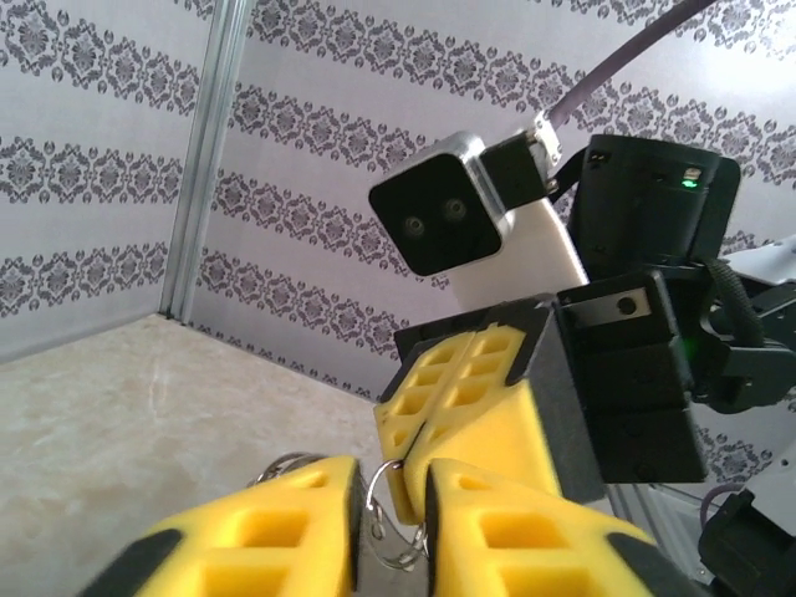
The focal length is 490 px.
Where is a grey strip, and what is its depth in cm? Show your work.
Location: (222, 40)
Edge pixels: (188, 154), (217, 160)
Span in pixels = sqrt((217 - 188)^2 + (160 - 154)^2) = 30 px
Real span: about 4.4 cm
Depth = focal length * real span / span in pixels = 490 * 4.4 / 30 = 71.9 cm
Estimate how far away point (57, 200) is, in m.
0.572
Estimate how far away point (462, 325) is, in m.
0.188
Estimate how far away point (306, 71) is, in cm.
72.0
